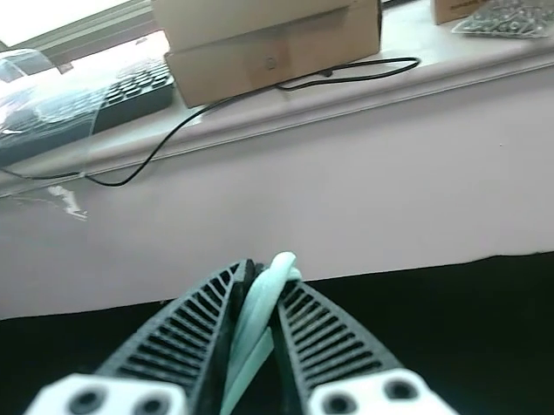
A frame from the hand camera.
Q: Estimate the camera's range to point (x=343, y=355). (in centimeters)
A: Around 9.1 cm.
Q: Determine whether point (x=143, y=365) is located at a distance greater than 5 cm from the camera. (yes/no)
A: yes
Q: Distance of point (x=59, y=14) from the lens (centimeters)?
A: Point (x=59, y=14) sits about 66.0 cm away.
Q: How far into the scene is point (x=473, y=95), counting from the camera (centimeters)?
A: Maybe 40.1 cm.
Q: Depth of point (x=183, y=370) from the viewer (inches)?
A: The camera is 3.5 in from point (x=183, y=370).
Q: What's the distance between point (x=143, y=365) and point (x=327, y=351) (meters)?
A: roughly 0.042 m
